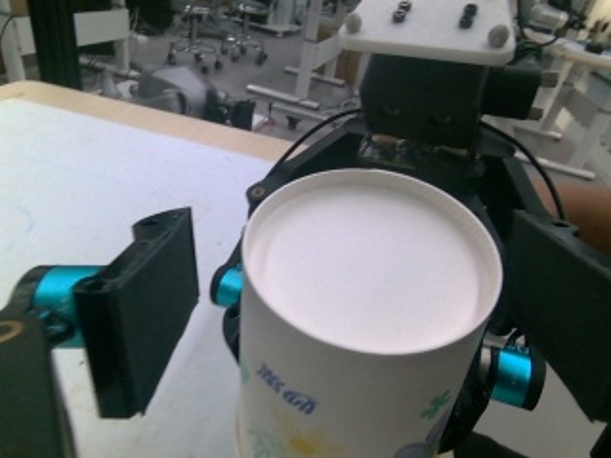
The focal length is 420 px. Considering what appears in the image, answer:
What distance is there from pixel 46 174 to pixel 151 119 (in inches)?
7.94

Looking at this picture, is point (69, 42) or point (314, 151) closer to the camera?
point (314, 151)

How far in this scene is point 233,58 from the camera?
3384 millimetres

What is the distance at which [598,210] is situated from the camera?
235 millimetres

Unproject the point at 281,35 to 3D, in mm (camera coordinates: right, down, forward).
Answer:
(-248, -2032, 4332)

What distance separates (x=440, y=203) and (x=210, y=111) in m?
1.96

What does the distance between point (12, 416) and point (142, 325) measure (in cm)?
2.8

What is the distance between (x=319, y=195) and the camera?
89 mm

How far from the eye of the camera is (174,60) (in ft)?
9.75

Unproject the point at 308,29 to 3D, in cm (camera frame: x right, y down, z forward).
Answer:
(1.8, -117.6, 243.3)

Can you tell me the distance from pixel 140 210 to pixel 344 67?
3.20 metres

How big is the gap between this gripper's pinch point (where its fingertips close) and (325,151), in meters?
0.07

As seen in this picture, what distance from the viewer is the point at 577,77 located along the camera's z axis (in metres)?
3.02

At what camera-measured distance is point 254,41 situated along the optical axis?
3742mm

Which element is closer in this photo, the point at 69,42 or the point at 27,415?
the point at 27,415

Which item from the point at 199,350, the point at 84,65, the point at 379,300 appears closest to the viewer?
the point at 379,300

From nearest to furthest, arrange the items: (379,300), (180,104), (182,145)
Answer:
1. (379,300)
2. (182,145)
3. (180,104)

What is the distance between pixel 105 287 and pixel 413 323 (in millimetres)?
51

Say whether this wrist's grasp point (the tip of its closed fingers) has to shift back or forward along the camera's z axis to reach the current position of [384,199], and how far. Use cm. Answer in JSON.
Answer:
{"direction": "back", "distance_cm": 2.6}

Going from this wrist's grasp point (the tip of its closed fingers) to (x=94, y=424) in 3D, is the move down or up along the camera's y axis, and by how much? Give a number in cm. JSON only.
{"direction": "down", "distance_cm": 8.9}

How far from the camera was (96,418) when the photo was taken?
0.21 meters

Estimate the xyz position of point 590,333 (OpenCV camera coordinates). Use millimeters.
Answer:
(49, 18, 70)

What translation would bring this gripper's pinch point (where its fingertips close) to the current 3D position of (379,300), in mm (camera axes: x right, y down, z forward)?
(1, 5, -43)

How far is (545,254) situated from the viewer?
82 mm

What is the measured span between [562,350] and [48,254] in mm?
316

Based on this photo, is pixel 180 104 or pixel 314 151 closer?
pixel 314 151

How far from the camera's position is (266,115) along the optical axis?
232.1cm
